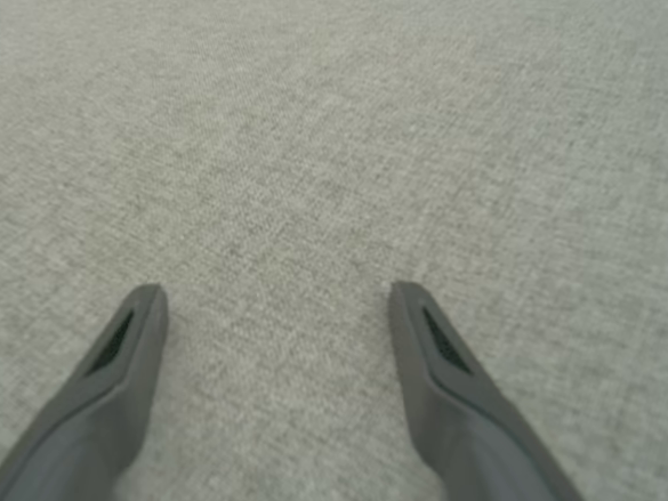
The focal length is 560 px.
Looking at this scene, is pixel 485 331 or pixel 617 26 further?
pixel 617 26

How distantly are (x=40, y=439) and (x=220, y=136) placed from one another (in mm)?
91

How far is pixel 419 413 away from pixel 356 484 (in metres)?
0.01

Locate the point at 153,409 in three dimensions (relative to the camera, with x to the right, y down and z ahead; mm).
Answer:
(-29, 25, 87)

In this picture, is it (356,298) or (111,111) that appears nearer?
(356,298)

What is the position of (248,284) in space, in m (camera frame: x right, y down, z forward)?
(-0.016, 0.006, 0.105)

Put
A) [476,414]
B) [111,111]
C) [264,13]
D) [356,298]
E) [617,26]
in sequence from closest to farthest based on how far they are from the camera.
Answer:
[476,414] < [356,298] < [111,111] < [617,26] < [264,13]

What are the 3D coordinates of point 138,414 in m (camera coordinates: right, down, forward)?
(-0.029, 0.025, 0.082)

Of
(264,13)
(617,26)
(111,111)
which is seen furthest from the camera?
(264,13)

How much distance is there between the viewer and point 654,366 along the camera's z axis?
0.09 metres

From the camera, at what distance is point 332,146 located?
13.6 centimetres

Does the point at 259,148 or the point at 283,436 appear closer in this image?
the point at 283,436

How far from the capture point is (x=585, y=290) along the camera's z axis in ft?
0.33

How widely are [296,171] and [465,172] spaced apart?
1.44 inches

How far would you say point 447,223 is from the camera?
115 mm

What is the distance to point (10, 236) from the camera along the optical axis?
11.7 cm

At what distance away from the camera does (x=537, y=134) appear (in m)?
0.14

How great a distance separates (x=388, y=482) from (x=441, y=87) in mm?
108

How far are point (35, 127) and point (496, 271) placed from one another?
12.8cm

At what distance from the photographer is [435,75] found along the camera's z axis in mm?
159

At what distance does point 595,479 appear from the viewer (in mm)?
77

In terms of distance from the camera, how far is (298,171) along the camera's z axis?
0.13m

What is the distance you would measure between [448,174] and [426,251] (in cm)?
2.4
